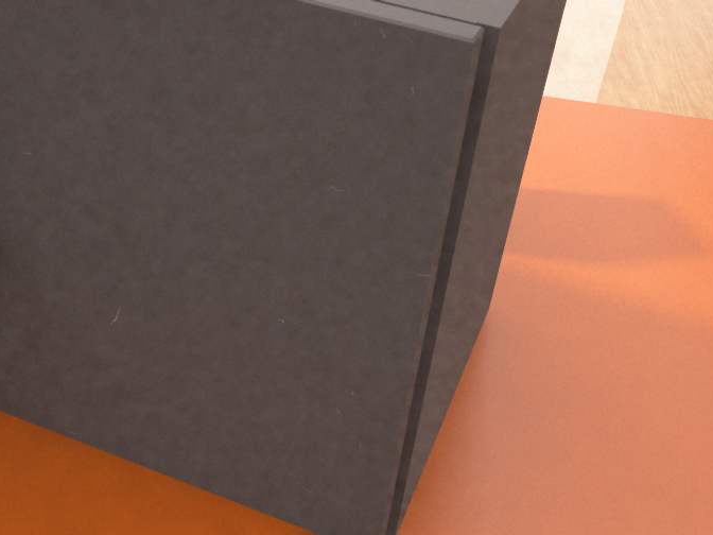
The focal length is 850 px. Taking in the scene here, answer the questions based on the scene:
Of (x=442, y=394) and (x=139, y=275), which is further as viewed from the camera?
(x=442, y=394)

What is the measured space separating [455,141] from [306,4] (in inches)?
2.75

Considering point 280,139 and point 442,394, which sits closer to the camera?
point 280,139

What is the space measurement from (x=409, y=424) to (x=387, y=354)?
0.057 meters

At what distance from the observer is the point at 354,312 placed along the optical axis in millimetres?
360

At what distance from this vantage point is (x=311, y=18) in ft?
0.958

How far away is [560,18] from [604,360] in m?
0.244

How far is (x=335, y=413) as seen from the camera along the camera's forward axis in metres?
0.400

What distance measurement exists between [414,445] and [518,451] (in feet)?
0.433

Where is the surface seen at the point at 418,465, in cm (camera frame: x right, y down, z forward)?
(3.4, 10.9, 46.7)

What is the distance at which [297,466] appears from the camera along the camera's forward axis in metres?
0.433

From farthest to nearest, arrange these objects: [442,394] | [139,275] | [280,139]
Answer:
[442,394], [139,275], [280,139]

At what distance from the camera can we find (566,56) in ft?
7.542

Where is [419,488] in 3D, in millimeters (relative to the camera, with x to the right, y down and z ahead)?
(37, 129, 493)

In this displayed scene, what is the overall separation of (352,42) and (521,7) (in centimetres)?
7.2

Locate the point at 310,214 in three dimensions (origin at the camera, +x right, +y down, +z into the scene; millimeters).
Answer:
(-18, -21, 340)

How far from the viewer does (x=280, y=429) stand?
0.421 m

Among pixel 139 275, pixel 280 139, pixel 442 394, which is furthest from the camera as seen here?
pixel 442 394

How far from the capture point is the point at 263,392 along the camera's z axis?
1.346ft

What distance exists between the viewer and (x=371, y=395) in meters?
0.384

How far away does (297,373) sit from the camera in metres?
0.394

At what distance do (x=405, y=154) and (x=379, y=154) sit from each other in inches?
0.41
